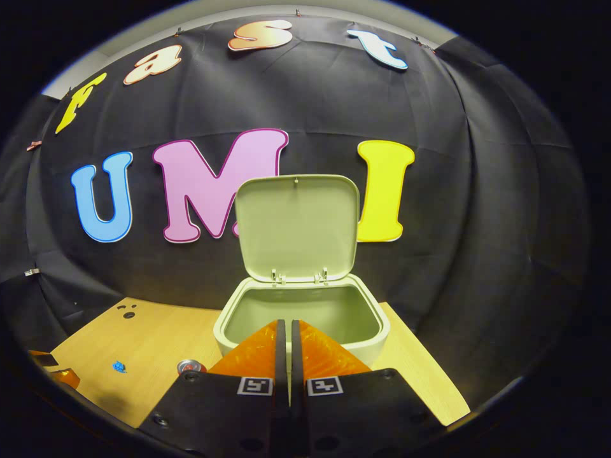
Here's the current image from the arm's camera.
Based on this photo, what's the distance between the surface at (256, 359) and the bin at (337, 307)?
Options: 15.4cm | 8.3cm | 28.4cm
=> 28.4cm
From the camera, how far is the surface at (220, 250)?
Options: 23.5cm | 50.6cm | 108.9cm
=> 50.6cm
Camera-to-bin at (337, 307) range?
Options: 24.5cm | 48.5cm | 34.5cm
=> 34.5cm
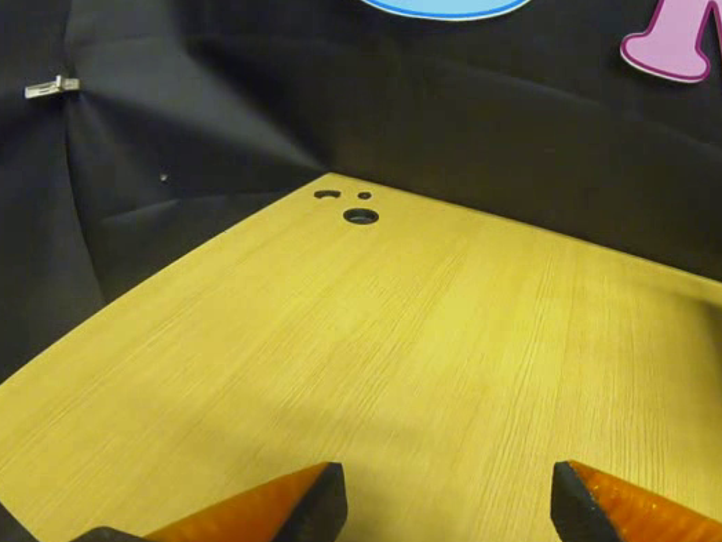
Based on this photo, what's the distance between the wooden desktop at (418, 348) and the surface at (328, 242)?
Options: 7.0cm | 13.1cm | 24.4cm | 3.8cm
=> 24.4cm
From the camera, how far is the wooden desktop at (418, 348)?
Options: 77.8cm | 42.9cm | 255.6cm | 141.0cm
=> 42.9cm
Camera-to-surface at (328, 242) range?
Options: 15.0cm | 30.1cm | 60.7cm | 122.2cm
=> 60.7cm
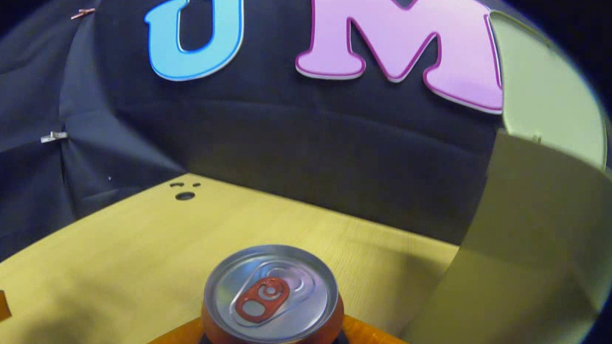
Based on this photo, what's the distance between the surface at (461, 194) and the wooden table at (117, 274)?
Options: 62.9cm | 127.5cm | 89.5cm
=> 62.9cm
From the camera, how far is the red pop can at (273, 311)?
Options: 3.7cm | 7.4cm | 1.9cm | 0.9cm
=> 7.4cm
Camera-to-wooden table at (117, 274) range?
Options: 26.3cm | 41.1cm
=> 26.3cm
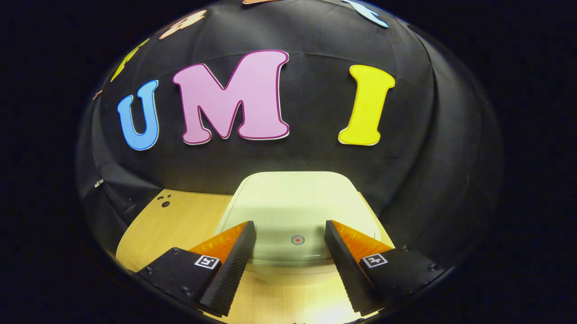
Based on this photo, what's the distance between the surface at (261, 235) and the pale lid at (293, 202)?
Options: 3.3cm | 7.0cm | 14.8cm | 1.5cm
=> 7.0cm
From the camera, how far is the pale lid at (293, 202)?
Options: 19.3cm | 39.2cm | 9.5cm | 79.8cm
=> 19.3cm
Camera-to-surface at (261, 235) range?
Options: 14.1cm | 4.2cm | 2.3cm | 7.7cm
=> 14.1cm
